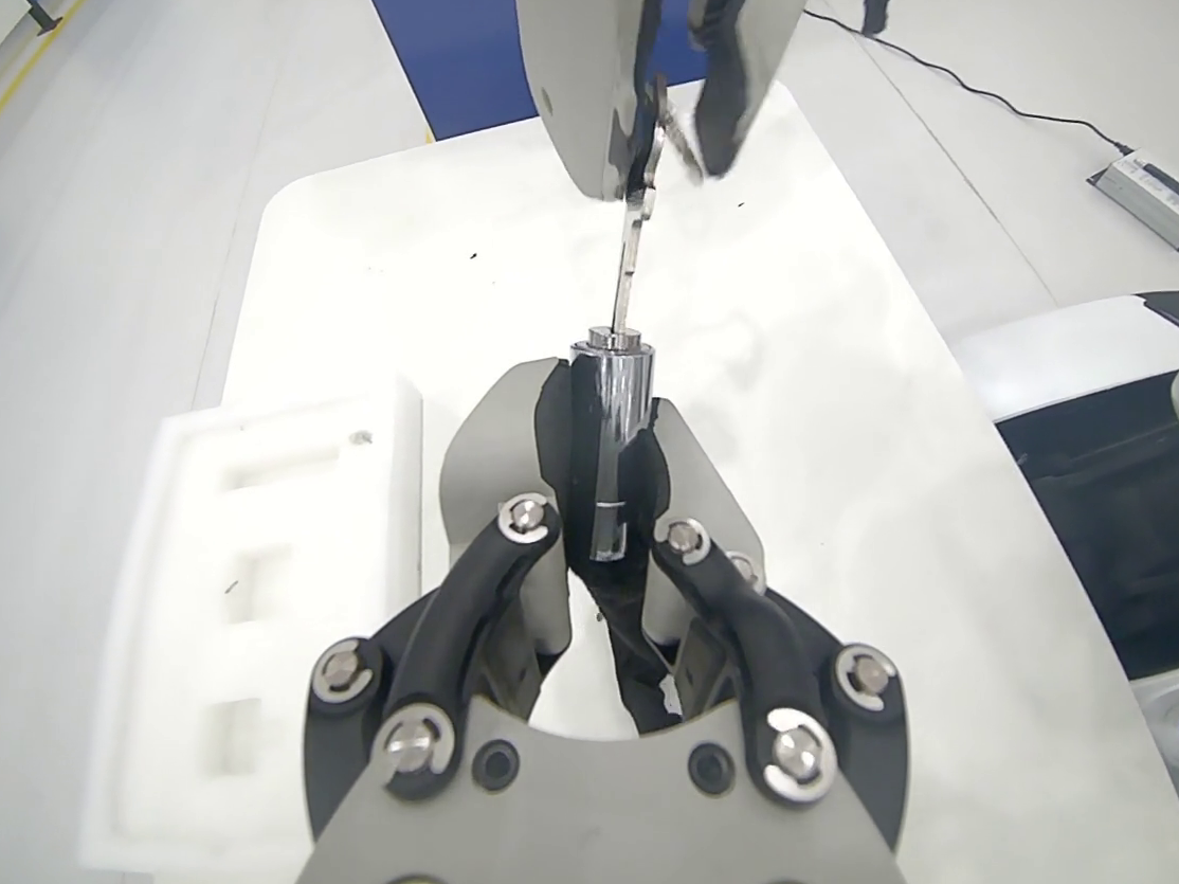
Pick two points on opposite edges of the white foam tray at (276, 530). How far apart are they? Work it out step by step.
True size ≈ 28.5 cm
Edges: (224, 870), (294, 407)
Apparent size = √((294 − 224)² + (870 − 407)²) = 468 px
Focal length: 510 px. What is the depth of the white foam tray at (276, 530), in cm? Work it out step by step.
Distance from the camera = focal length × true size / apparent size = 510 × 28.5 / 468 = 31.1 cm
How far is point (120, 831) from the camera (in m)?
0.255
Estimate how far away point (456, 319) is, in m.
0.447
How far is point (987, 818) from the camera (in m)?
0.247
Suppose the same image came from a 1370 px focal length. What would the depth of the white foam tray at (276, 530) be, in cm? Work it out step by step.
Distance from the camera = focal length × true size / apparent size = 1370 × 28.5 / 468 = 83.4 cm
